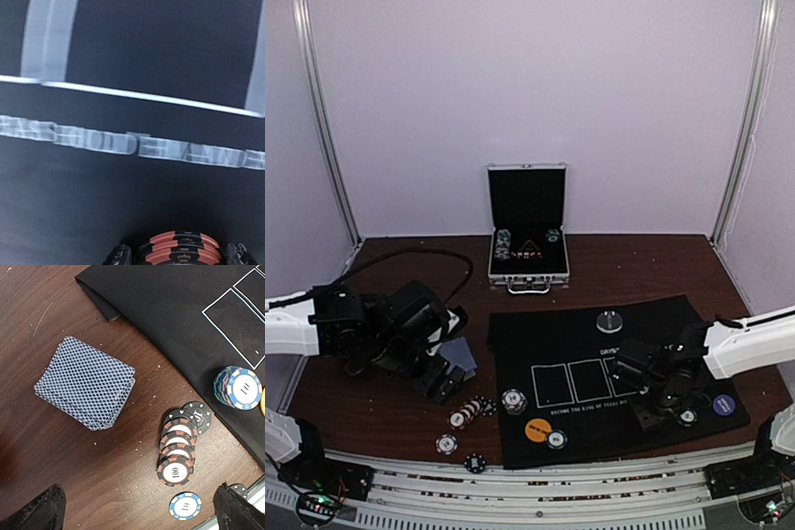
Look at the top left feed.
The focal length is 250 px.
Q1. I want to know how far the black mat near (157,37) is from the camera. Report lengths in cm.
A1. Maybe 7.3 cm.

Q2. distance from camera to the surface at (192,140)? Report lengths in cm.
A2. It's about 8.1 cm away.

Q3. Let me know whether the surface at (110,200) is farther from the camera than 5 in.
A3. no

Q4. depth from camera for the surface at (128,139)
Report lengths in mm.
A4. The camera is 81 mm from the surface at (128,139).

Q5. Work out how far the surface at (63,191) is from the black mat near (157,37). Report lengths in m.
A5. ~0.062 m

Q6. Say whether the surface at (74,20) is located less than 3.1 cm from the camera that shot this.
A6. no

